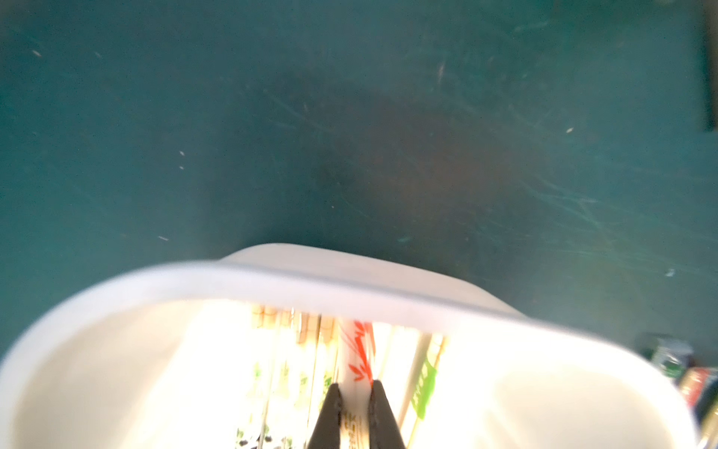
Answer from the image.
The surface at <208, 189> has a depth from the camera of 0.10 metres.
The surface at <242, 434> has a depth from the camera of 0.12 metres.
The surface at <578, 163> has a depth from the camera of 0.10 metres.
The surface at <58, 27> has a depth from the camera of 0.08 metres.
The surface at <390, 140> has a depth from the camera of 0.10 metres.
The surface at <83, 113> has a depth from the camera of 0.09 metres.
